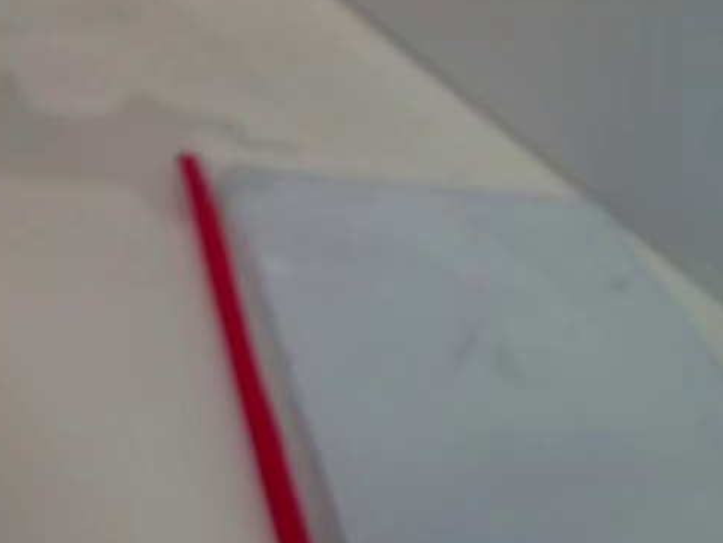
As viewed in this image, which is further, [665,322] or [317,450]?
[665,322]

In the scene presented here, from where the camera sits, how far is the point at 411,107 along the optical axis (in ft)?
1.663

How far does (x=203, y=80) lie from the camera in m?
0.455

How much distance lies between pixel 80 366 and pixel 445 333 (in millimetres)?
144

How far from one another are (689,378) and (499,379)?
0.100 meters

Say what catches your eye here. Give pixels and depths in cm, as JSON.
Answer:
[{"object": "zipper", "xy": [256, 402], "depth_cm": 31.0}, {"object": "bag", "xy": [514, 433], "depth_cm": 33.9}]

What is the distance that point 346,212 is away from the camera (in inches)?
16.19

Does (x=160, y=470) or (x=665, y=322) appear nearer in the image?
(x=160, y=470)

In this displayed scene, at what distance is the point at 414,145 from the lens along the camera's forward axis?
47.6 centimetres

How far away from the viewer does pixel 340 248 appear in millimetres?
390

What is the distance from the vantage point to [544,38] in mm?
498

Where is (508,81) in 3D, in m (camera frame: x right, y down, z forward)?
(0.085, -0.109, 0.524)

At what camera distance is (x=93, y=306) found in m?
0.321

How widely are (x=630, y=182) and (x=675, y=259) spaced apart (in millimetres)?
48

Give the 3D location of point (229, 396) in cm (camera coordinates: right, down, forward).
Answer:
(-4.5, 4.2, 31.0)

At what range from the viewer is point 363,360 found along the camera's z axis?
34.4 centimetres

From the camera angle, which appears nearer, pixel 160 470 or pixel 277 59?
pixel 160 470

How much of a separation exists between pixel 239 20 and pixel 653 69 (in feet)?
0.743
